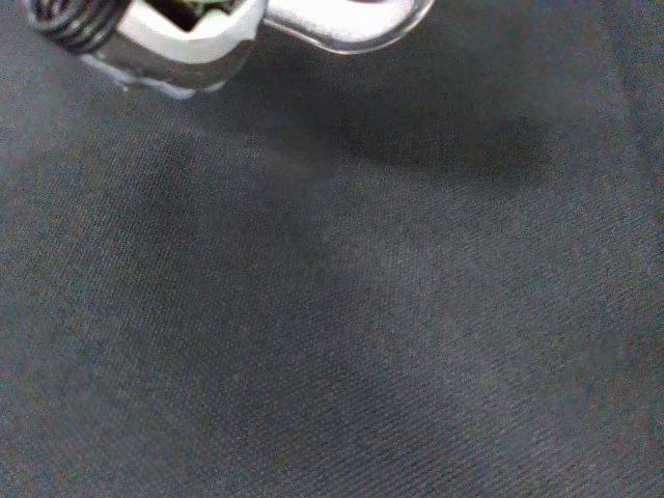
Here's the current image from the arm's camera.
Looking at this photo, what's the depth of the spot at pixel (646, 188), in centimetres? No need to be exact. Roughly 13 cm.
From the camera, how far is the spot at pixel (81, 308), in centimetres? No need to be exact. Roughly 11 cm.
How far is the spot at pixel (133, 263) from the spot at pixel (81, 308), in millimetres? 12 mm or so.
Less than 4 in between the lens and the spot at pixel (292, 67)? nope
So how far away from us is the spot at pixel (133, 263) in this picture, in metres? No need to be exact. It's roughly 0.11 m from the lens.
